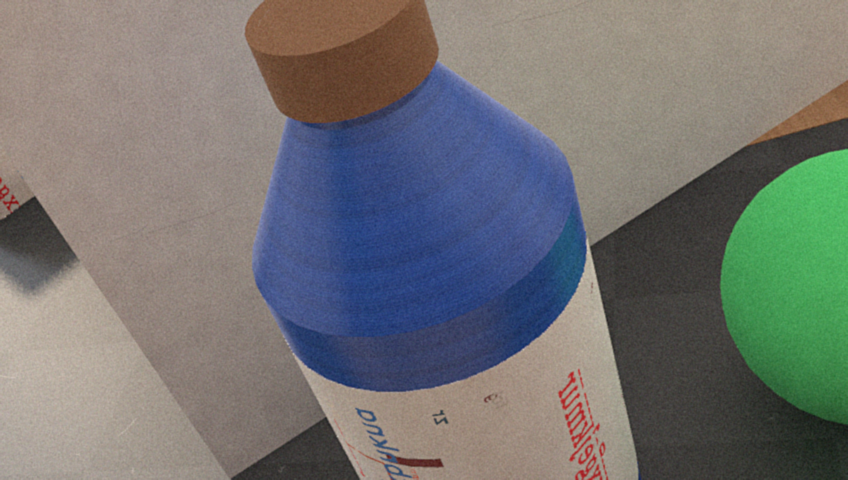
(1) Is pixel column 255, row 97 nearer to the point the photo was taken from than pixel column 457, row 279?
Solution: no
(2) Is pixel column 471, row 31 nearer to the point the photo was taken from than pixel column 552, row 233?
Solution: no
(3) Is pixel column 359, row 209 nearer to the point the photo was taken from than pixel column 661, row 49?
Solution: yes
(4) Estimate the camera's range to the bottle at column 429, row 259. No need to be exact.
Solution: 0.16 metres
